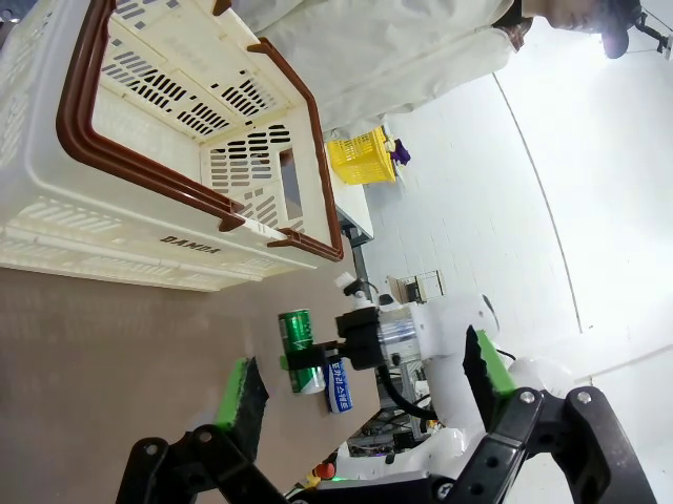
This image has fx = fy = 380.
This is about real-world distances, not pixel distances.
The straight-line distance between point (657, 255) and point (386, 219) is 3.78 metres.
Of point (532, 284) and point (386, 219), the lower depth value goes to point (532, 284).
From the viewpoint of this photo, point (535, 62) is 4.44 metres away.
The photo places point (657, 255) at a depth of 3.62 metres.
